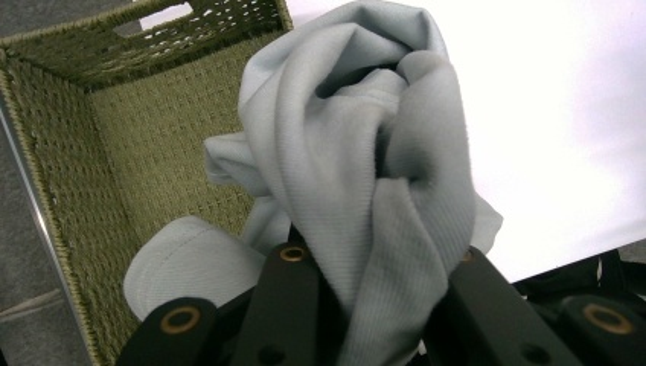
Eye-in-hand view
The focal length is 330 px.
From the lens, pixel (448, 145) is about 2.7 inches away.
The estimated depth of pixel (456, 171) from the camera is 2.7 inches.
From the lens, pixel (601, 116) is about 16.2 inches away.
